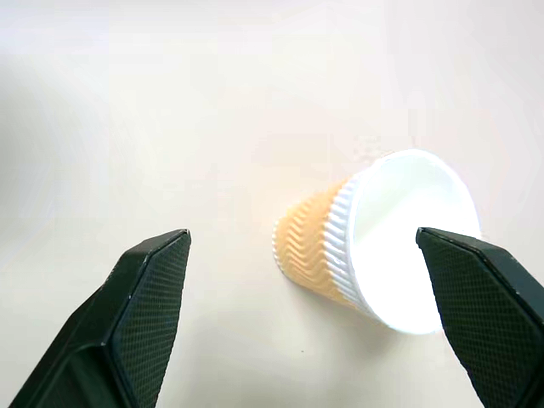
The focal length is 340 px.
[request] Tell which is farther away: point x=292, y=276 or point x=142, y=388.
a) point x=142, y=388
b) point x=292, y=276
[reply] b
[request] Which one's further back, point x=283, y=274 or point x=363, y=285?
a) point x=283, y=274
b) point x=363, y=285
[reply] a
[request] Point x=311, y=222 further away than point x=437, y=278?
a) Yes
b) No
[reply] a
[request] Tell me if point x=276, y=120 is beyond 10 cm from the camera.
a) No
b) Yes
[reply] b
